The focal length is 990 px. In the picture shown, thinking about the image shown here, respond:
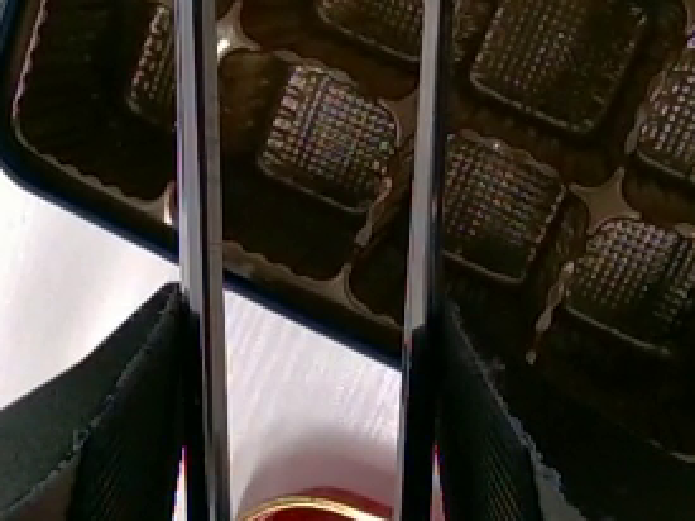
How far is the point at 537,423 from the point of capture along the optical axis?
0.094 meters

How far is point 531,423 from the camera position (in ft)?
0.307

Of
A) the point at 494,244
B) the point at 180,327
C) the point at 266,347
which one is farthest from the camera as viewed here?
the point at 266,347

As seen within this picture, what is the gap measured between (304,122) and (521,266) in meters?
0.065

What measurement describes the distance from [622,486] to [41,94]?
0.181 metres

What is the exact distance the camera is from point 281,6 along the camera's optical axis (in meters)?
0.218

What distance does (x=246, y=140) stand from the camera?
0.809 ft

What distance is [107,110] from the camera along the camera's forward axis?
24.8cm

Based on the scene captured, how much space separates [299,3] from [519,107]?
0.189 ft

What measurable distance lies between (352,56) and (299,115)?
2.5 centimetres

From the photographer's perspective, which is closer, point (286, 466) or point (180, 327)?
point (180, 327)

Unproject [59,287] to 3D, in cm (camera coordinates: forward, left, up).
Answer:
(28.6, 8.4, -0.7)

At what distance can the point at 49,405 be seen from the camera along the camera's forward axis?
9.6 cm

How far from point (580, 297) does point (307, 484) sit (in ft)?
0.310

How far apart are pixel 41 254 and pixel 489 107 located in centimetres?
13.6

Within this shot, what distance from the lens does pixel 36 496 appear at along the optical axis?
0.072 m

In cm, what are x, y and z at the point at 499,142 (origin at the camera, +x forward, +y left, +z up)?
(23.8, -3.6, 2.8)

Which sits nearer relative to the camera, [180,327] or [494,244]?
[180,327]

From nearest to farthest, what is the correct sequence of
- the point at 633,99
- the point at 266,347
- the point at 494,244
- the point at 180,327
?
1. the point at 180,327
2. the point at 633,99
3. the point at 494,244
4. the point at 266,347

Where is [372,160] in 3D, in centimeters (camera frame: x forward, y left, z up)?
(24.7, -0.6, 2.5)

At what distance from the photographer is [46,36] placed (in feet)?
0.716

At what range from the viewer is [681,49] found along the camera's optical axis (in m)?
0.220

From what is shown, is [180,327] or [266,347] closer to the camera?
[180,327]
